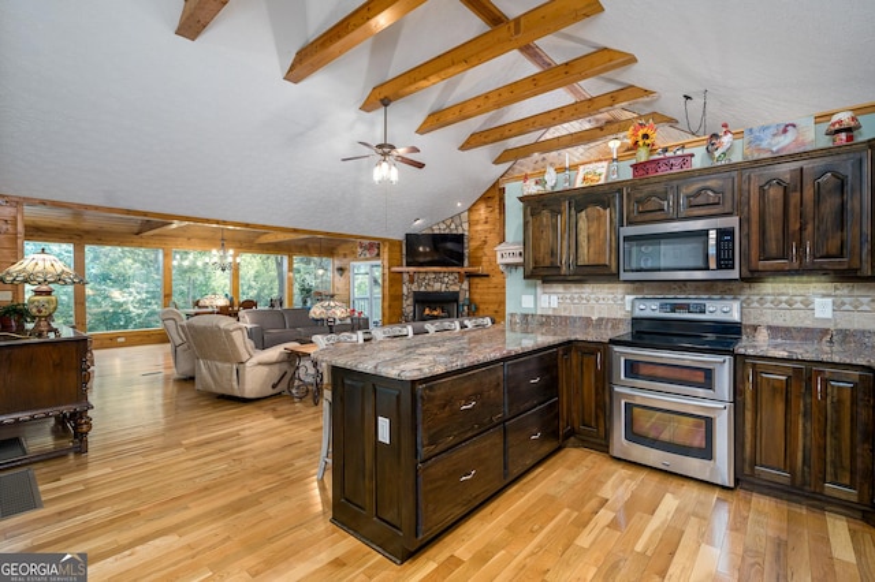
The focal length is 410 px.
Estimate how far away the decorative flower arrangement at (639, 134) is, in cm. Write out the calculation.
Opposite edges: (626, 135), (656, 135)
Actual size ≈ 21.9 cm
Size in the image = 656 − 626 = 30 px
Depth = focal length × actual size ÷ size in the image = 410 × 21.9 ÷ 30 = 299.3 cm
